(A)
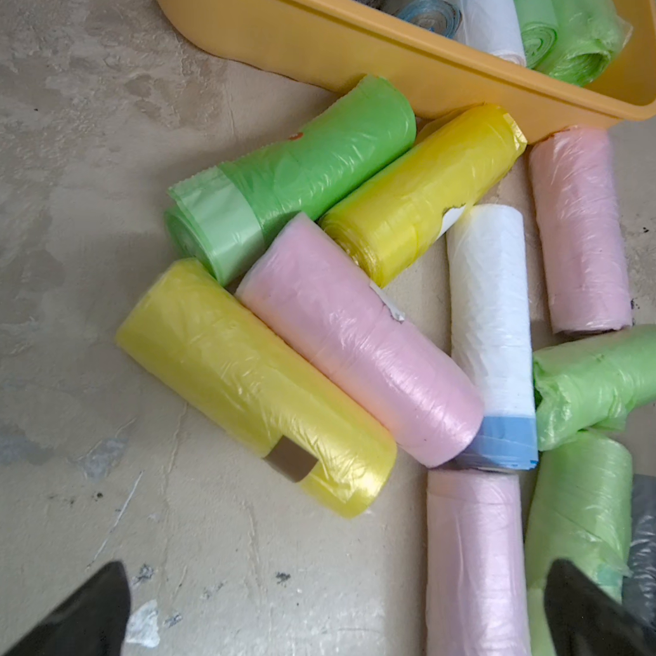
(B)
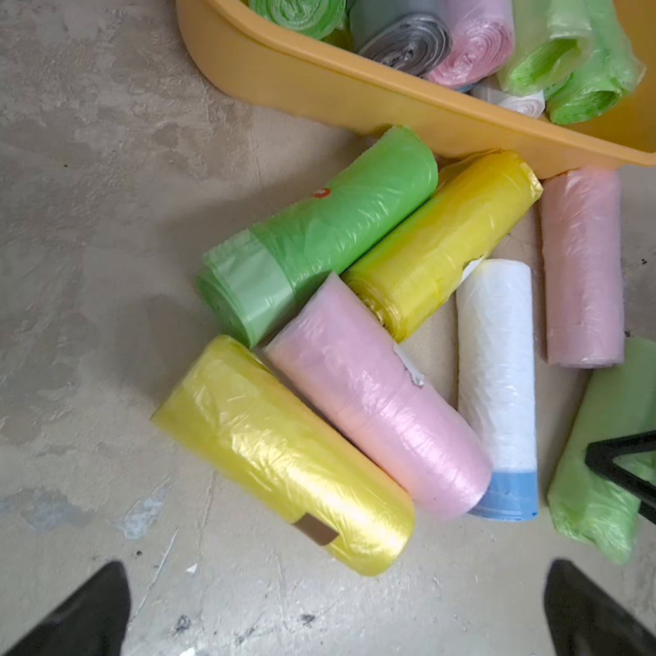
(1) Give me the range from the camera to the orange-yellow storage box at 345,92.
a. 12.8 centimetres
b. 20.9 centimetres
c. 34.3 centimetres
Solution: b
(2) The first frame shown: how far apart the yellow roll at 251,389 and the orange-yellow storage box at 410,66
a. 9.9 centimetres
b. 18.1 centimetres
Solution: b
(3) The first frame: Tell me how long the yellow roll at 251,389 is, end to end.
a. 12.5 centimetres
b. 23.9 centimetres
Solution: a
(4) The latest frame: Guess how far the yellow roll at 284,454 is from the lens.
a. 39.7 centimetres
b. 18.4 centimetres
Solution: b
